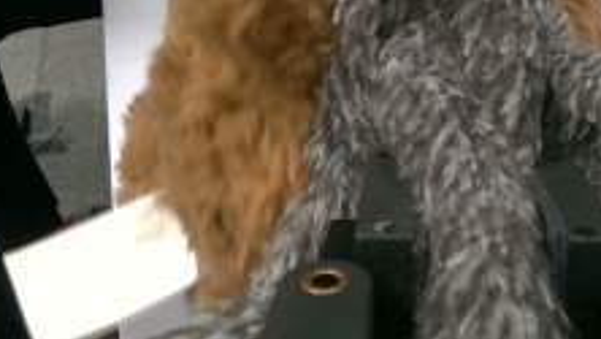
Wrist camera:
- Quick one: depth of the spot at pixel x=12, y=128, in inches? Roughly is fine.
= 21
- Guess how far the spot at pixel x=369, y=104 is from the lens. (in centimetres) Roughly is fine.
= 10
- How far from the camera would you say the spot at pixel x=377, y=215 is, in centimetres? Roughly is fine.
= 8
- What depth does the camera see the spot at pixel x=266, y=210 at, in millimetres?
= 143
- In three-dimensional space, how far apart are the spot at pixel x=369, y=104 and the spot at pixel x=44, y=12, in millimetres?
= 1356
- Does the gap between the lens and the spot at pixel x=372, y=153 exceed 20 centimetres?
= no
